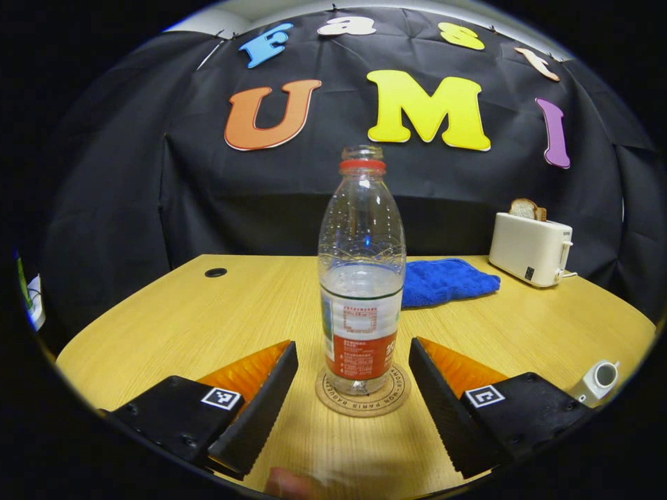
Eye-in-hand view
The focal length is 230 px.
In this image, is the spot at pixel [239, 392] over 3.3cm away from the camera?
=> Yes.
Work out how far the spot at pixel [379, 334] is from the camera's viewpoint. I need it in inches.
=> Around 4.6in.
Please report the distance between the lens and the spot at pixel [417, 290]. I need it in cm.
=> Around 30.4cm.
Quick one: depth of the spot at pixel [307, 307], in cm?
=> Around 29.5cm.
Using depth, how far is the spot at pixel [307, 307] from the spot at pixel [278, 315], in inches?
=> Around 1.7in.
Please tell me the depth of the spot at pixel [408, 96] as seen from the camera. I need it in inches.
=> Around 15.8in.
